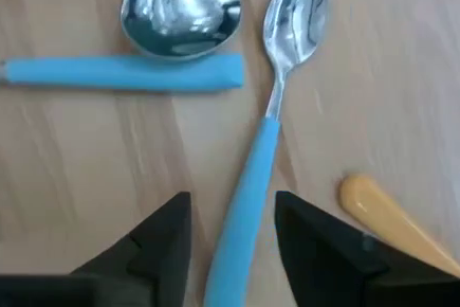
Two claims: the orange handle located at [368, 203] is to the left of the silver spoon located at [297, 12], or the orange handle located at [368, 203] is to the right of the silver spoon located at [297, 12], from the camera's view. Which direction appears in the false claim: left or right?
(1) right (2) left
(2)
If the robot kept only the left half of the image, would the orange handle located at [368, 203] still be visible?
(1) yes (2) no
(2)
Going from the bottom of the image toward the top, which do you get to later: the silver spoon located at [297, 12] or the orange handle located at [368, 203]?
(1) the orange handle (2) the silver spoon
(2)
